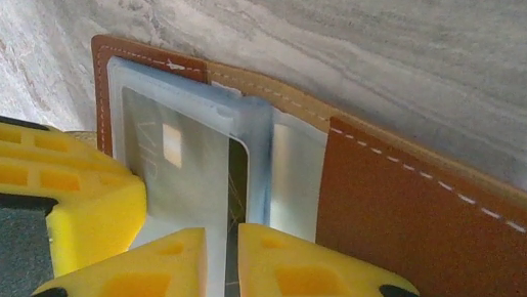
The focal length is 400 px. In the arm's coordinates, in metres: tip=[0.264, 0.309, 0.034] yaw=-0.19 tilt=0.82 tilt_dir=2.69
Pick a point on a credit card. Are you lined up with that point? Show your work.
Credit card: at (181, 153)
Going straight down, the gripper lands at: (231, 239)
Offset right in the image ≈ -0.019 m
Offset up in the image ≈ 0.017 m
Image right, in the arm's axes = (cos(yaw), sin(yaw)) = (cos(-0.19), sin(-0.19)) = (0.982, -0.189)
Image up, in the arm's axes = (-sin(yaw), cos(yaw)) = (0.189, 0.982)
Move = offset right × image right + offset up × image up = -0.019 × (0.982, -0.189) + 0.017 × (0.189, 0.982) = (-0.015, 0.020) m
Target = tip + move = (0.264, 0.309) + (-0.015, 0.020) = (0.249, 0.329) m
Distance to move = √((-0.015)² + 0.020²) = 0.025 m
Lined up (within 0.02 m)? 0.025 ≥ 0.02, so no
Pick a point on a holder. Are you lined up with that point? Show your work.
Holder: at (401, 174)
Going straight down, the gripper lands at: (231, 239)
Offset right in the image ≈ 0.036 m
Offset up in the image ≈ 0.026 m
Image right, in the arm's axes = (cos(yaw), sin(yaw)) = (cos(-0.19), sin(-0.19)) = (0.982, -0.189)
Image up, in the arm's axes = (-sin(yaw), cos(yaw)) = (0.189, 0.982)
Move = offset right × image right + offset up × image up = 0.036 × (0.982, -0.189) + 0.026 × (0.189, 0.982) = (0.040, 0.019) m
Target = tip + move = (0.264, 0.309) + (0.040, 0.019) = (0.304, 0.328) m
Distance to move = √(0.040² + 0.019²) = 0.044 m
Lined up (within 0.02 m)? 0.044 ≥ 0.02, so no
